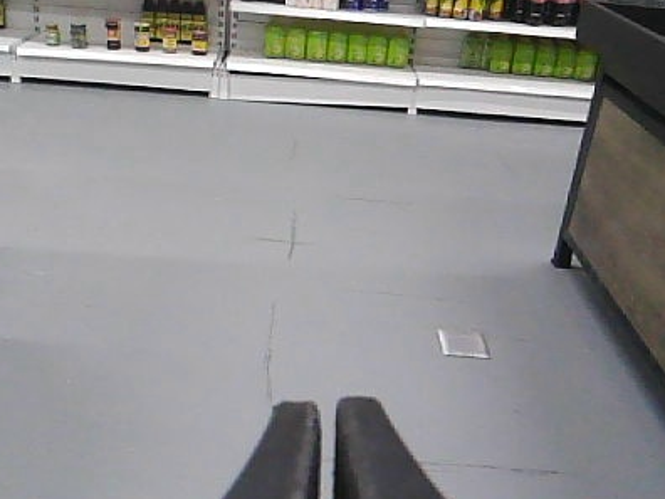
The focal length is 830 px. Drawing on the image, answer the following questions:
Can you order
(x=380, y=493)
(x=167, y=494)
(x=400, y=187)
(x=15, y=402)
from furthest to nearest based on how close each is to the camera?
1. (x=400, y=187)
2. (x=15, y=402)
3. (x=167, y=494)
4. (x=380, y=493)

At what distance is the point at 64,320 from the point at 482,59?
2752mm

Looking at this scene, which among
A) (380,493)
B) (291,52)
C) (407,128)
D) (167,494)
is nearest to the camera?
(380,493)

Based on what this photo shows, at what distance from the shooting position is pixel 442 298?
2263 mm

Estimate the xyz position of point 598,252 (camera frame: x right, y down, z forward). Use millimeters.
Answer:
(694, 9, 2192)

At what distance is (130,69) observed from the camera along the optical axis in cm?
385.6

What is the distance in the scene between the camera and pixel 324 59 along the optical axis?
13.269 feet

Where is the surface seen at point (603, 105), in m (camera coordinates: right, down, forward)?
(0.712, -0.381, 2.213)

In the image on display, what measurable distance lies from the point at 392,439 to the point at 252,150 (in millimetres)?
3219

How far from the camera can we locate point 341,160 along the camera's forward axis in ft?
10.641

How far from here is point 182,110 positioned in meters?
3.705

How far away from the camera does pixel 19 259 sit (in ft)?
7.387

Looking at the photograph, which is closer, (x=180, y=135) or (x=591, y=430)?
(x=591, y=430)

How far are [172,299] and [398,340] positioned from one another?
1.924 feet

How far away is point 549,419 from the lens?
1.789 m

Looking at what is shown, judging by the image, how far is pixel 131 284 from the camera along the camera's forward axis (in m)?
2.178

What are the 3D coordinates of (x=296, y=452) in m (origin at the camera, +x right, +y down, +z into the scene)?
(-0.004, 0.024, 0.099)

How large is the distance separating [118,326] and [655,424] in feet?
4.037

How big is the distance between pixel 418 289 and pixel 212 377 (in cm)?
70.8

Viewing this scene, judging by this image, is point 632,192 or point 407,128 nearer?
point 632,192

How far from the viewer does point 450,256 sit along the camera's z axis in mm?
2517

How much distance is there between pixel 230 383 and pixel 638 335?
92.9 centimetres

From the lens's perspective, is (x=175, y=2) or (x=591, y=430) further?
(x=175, y=2)
